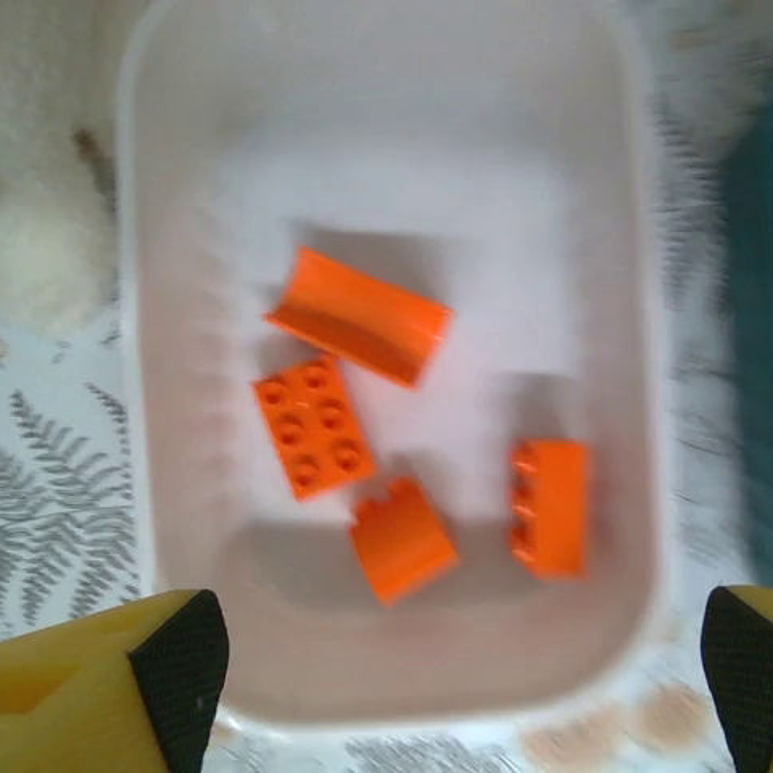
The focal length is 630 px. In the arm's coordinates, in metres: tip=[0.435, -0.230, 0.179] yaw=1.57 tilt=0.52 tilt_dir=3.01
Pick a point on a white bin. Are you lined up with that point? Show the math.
White bin: at (139, 322)
Going straight down, the gripper lands at: (435, 506)
Error right in the image ≈ -0.089 m
Error up in the image ≈ 0.060 m
Image right, in the arm's axes = (cos(yaw), sin(yaw)) = (cos(1.57), sin(1.57)) = (0.001, 1.000)
Image up, in the arm's axes = (-sin(yaw), cos(yaw)) = (-1.000, 0.001)
Move = error right * image right + error up * image up = -0.089 * (0.001, 1.000) + 0.060 * (-1.000, 0.001) = (-0.060, -0.089) m
Goal = tip + move = (0.435, -0.230) + (-0.060, -0.089) = (0.375, -0.319) m
Length of the move = sqrt((-0.060)^2 + (-0.089)^2) = 0.107 m
Lined up (within 0.02 m)? 0.107 >= 0.02, so no
